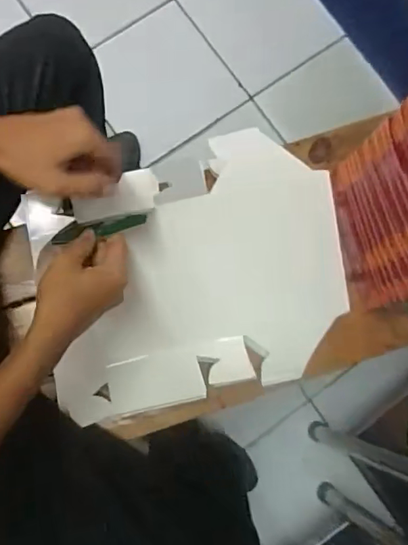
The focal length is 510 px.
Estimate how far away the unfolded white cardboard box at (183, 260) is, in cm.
56.5
